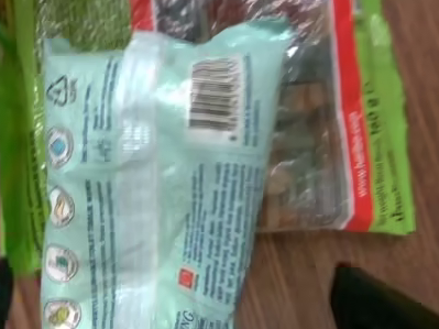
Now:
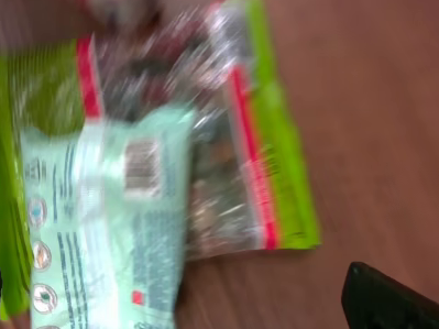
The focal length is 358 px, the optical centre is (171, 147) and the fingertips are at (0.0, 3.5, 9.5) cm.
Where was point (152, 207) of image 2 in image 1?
[223, 158]
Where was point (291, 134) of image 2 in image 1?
[397, 84]
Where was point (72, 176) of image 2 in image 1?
[112, 103]
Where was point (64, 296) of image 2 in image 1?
[87, 264]
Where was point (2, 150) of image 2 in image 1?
[21, 72]
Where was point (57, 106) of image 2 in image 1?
[95, 14]
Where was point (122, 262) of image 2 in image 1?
[170, 229]
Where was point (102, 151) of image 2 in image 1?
[158, 72]
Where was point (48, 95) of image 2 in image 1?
out of view
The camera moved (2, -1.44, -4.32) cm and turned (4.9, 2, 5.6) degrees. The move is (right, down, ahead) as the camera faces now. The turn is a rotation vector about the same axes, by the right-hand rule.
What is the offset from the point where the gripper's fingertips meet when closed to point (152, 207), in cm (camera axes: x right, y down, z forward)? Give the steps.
In image 1: (223, 158)
Lens distortion: small
With the camera's turn undone = (223, 158) rotated by (-4.9, -2, -5.6) degrees = (213, 184)
Shift in x = 213 - 152 = 61 px
Pixels from centre = 213 - 171 = 42 px
Depth = (focal length · move right - pixels from centre · move ahead) / shift = (358 · 2 - 42 · (-4.32)) / 61 = (716 - (-181.44)) / 61 = 897.44 / 61 = 14.7 cm
Right of the camera = (x - centre x) · depth / focal length = (152 - 171) · 14.7 / 358 = -0.8 cm
Down from the camera = (y - centre y) · depth / focal length = (207 - 147) · 14.7 / 358 = 2.5 cm
From the fingertips = (right, down, depth) - fingertips = (-0.8, 2.5, 14.7) - (0.0, 3.5, 9.5) = (-0.8, -1.0, 5.2) cm
Between the fingers? no
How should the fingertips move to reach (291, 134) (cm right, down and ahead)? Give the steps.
In image 1: (397, 84)
Lens distortion: small
With the camera's turn undone = (397, 84) rotated by (-4.9, -2, -5.6) degrees = (372, 96)
Shift in x = 372 - 291 = 81 px
Pixels from centre = 372 - 171 = 201 px
Depth = (focal length · move right - pixels from centre · move ahead) / shift = (358 · 2 - 201 · (-4.32)) / 81 = (716 - (-868.32)) / 81 = 1584.32 / 81 = 19.6 cm
Right of the camera = (x - centre x) · depth / focal length = (291 - 171) · 19.6 / 358 = 6.6 cm
Down from the camera = (y - centre y) · depth / focal length = (134 - 147) · 19.6 / 358 = -0.7 cm
From the fingertips = (right, down, depth) - fingertips = (6.6, -0.7, 19.6) - (0.0, 3.5, 9.5) = (6.6, -4.2, 10.1) cm
Between the fingers? no
